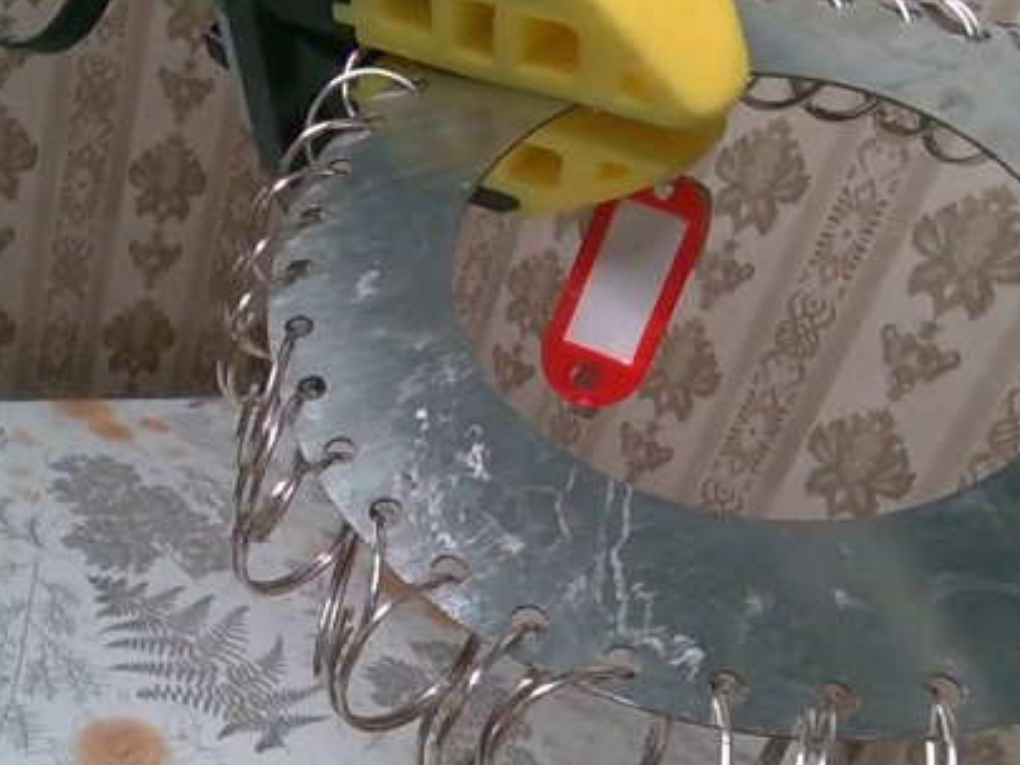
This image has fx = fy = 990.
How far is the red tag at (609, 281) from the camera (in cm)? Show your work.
True size ≈ 2.1 cm
Edge pixels: (574, 265), (673, 310)
Size in the image = sqrt((673 - 574)^2 + (310 - 265)^2) = 109 px
Distance = focal length * true size / size in the image = 990 * 2.1 / 109 = 19.1 cm
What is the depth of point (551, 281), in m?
0.769
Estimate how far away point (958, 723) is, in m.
0.103
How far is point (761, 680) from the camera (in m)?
0.107
